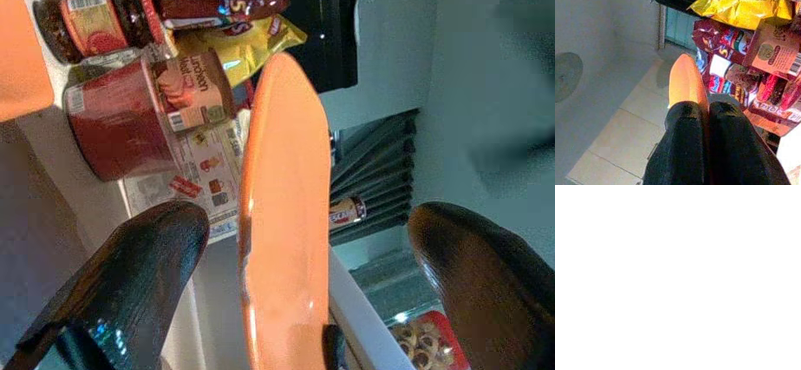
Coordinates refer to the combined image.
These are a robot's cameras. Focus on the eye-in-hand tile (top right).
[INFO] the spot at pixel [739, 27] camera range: 0.424 m
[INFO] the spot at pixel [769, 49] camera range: 0.288 m
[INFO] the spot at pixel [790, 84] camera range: 0.326 m
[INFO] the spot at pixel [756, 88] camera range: 0.469 m
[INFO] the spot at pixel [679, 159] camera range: 0.061 m
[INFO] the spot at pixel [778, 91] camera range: 0.370 m
